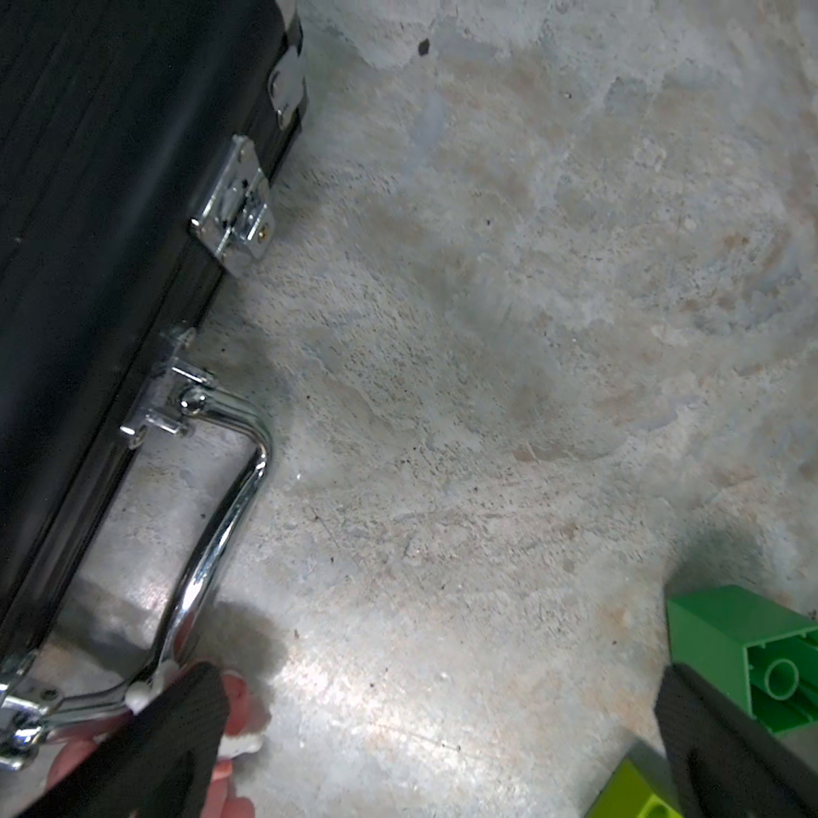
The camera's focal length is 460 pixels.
(1) After exchanging the two side halves of this picture, would the right half contain the part of the black case located at (14, 138)?
Solution: yes
(2) To bring the black case located at (14, 138) to the middle of the view, should the viewport pan right or left?
Solution: left
